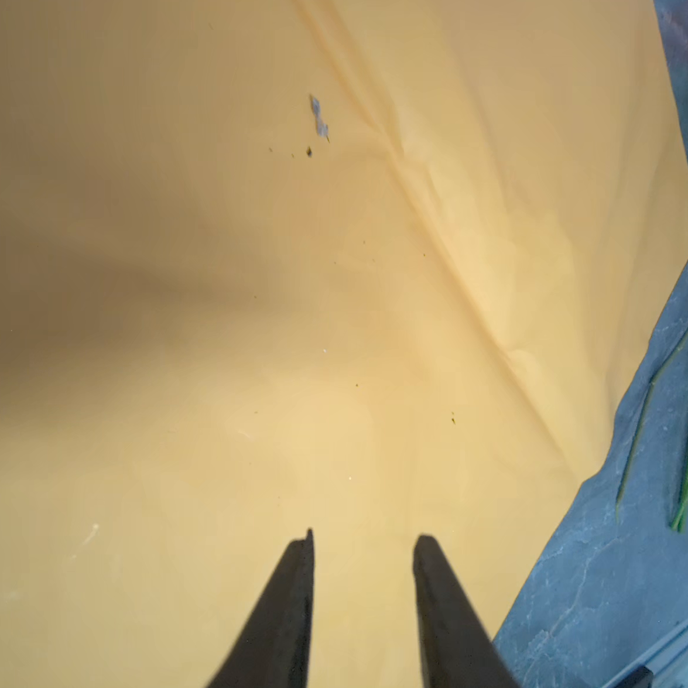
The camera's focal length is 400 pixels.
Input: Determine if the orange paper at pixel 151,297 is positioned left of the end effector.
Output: Yes
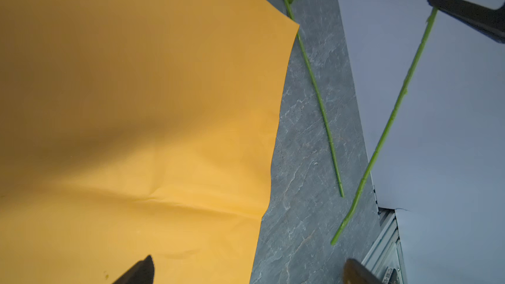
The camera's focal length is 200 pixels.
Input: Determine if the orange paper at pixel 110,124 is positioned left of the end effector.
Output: Yes
